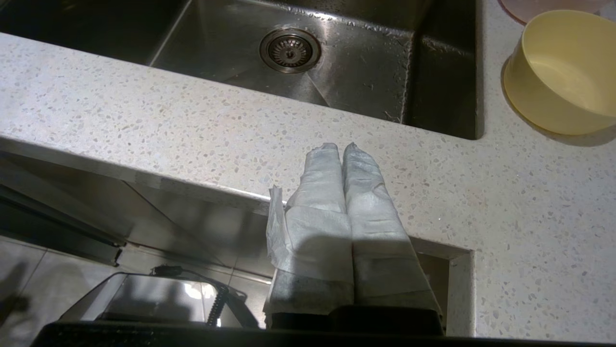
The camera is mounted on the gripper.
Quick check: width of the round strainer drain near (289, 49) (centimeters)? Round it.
About 11cm.

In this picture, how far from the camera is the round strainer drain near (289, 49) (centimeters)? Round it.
About 60cm.

